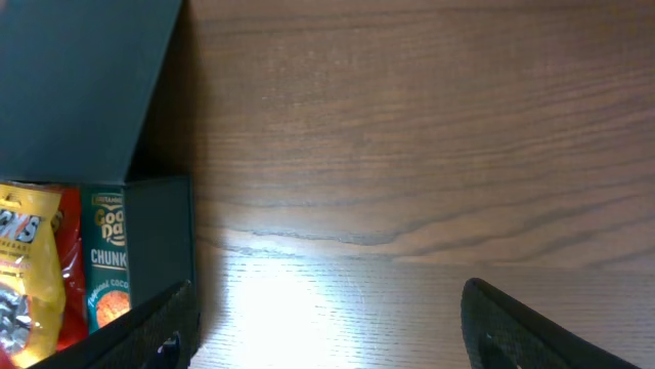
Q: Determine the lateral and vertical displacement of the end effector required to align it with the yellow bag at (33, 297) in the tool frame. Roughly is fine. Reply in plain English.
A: Aligning the claw with the yellow bag at (33, 297) in the tool frame takes 24cm left and 13cm down.
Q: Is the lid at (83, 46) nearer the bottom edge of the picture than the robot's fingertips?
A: No.
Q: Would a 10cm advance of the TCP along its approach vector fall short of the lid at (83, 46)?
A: yes
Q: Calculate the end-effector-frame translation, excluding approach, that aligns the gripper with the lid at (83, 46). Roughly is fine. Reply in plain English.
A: For a straight-on approach to the lid at (83, 46), shift the end effector 21cm left and 6cm up.
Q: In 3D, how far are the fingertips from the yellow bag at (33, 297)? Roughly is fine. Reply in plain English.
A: The gap from the gripper tips to the yellow bag at (33, 297) is around 30cm.
